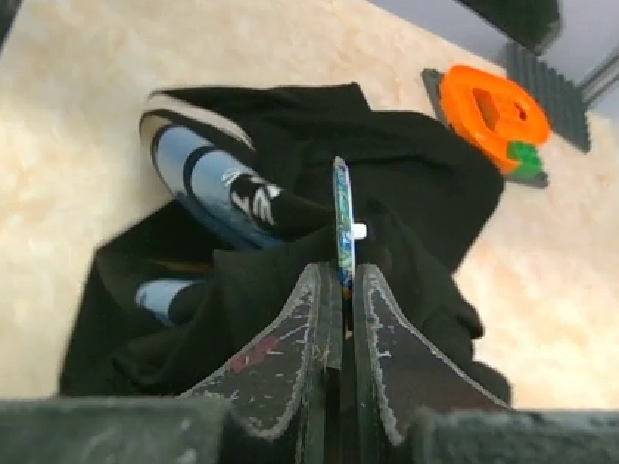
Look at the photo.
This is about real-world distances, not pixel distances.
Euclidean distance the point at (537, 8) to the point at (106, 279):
27cm
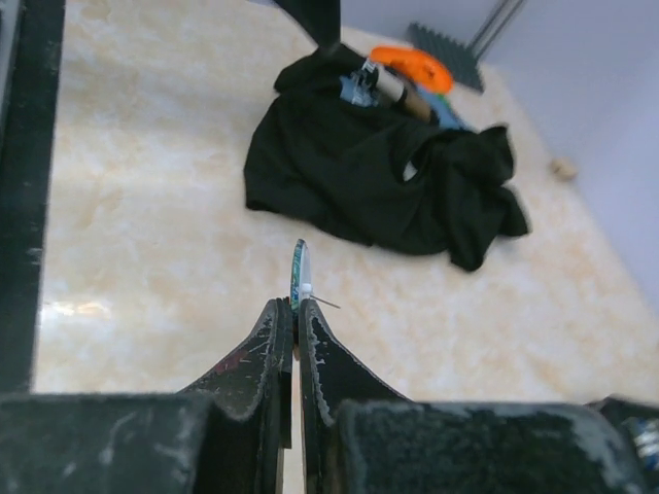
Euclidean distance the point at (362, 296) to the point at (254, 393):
34cm
